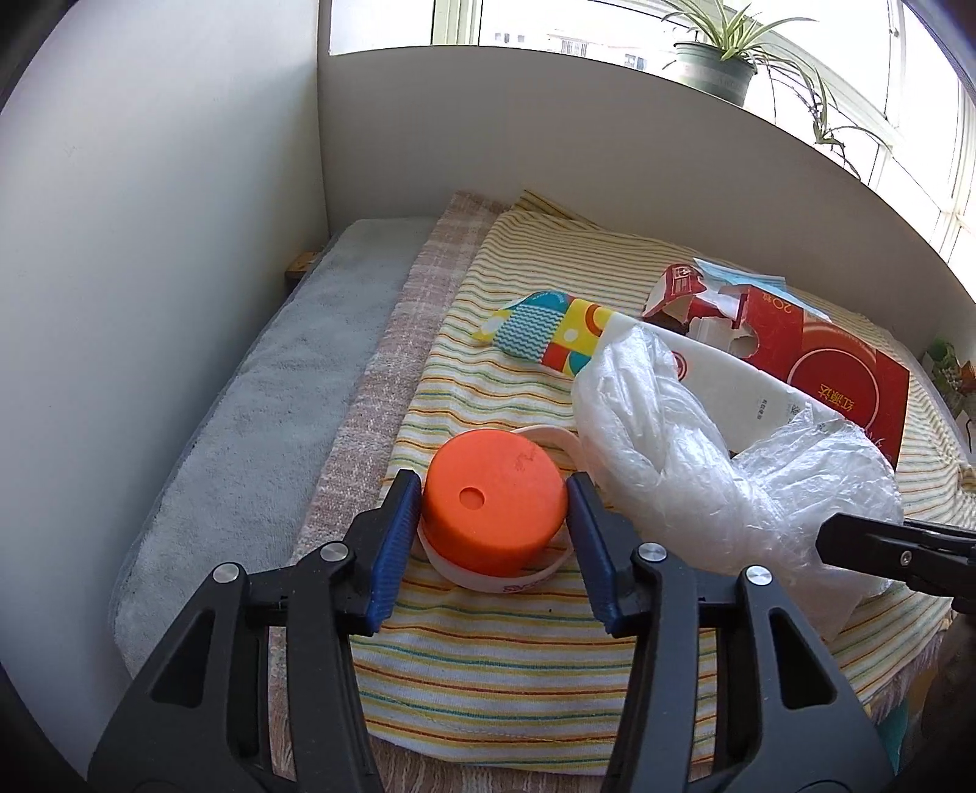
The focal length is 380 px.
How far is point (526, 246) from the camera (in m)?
0.290
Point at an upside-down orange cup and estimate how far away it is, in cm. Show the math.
Location: (493, 501)
Edges: (425, 483), (562, 521)
Size in pixels = sqrt((562 - 425)^2 + (521 - 483)^2) = 142 px
True size: about 4.2 cm
Distance = focal length * true size / size in pixels = 380 * 4.2 / 142 = 11.2 cm
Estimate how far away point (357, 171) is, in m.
0.338
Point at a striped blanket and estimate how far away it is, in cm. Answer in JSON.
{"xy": [518, 659], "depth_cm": 9.4}
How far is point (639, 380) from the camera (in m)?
0.131
